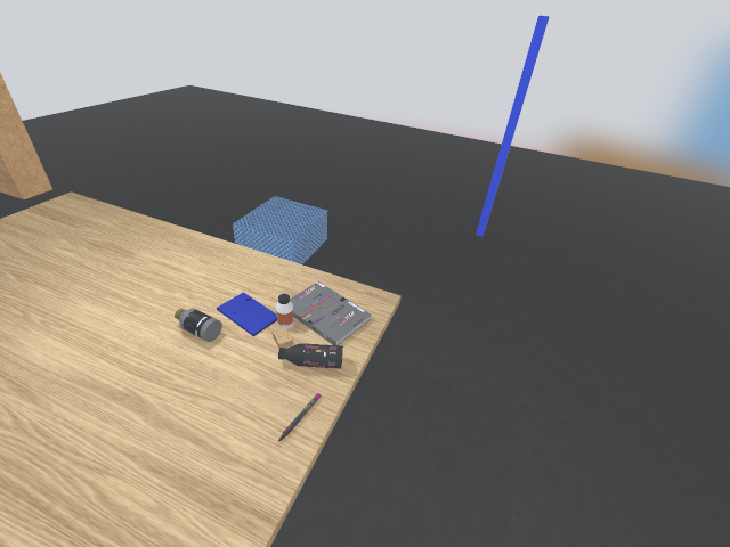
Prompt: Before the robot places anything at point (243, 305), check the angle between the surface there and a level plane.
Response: 2°.

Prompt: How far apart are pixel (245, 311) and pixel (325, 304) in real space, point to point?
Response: 22.9 cm.

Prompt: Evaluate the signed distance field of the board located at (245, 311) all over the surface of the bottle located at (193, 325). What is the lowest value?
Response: 4.5 cm.

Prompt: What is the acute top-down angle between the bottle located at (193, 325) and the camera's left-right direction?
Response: 28°.

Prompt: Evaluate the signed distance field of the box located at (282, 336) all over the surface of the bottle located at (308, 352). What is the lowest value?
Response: 2.3 cm.

